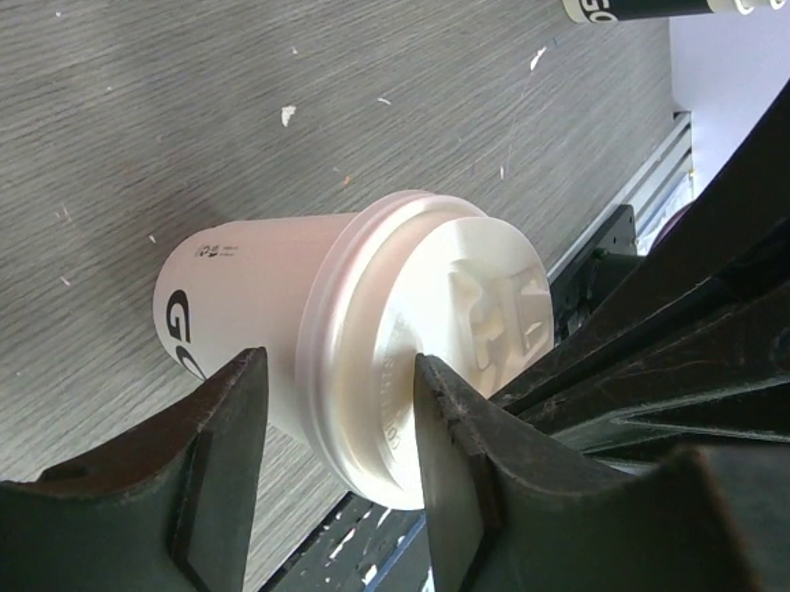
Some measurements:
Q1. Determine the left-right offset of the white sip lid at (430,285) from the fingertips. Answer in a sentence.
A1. I'd say 2.3 cm to the right.

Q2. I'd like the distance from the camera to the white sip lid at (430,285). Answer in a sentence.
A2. It's roughly 14.9 cm from the lens.

